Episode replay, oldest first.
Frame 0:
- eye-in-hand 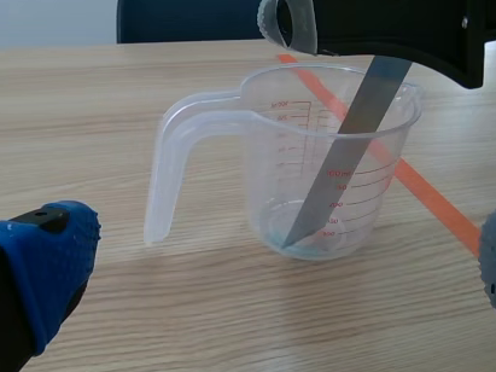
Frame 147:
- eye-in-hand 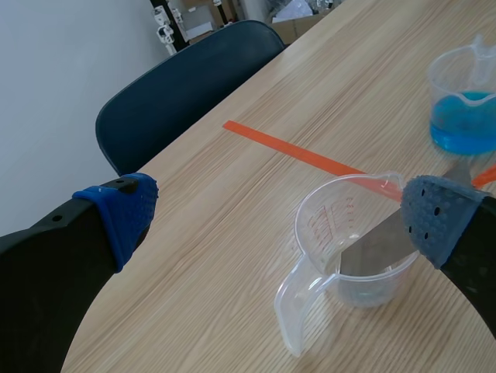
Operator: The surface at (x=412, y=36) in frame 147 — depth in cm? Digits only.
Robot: 52.9
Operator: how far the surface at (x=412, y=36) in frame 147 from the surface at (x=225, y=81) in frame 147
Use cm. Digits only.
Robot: 35.4
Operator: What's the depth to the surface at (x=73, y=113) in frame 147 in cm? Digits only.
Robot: 109.1
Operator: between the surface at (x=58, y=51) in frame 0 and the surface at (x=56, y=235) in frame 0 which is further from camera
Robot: surface at (x=58, y=51) in frame 0
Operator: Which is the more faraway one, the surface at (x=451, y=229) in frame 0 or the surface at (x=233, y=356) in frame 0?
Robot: surface at (x=451, y=229) in frame 0
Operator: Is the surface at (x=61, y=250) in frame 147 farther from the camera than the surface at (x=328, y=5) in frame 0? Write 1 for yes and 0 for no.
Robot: 0
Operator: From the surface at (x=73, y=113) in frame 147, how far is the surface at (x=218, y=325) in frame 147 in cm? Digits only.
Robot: 108.2
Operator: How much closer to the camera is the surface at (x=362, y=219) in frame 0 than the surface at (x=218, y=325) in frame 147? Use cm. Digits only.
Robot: 5.0
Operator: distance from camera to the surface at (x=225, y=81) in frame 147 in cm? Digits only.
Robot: 62.7
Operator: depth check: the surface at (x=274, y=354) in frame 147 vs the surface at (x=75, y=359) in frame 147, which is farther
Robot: surface at (x=75, y=359) in frame 147
